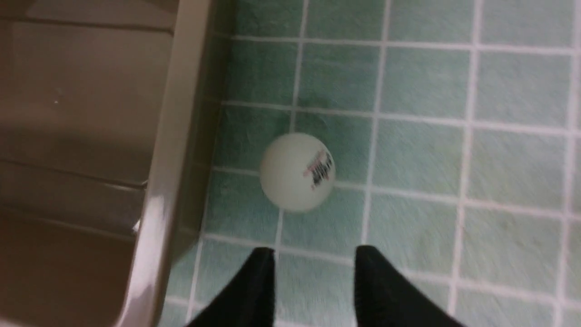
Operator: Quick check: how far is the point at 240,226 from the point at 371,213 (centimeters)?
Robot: roughly 7.7cm
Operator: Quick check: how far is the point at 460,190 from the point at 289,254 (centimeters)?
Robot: roughly 9.9cm
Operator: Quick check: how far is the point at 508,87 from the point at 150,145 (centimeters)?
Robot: roughly 21.0cm
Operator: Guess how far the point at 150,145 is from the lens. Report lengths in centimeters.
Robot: I'd say 26.2cm.
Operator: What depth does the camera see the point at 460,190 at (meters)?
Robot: 0.214m or so.
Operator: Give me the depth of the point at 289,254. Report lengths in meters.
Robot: Roughly 0.234m.
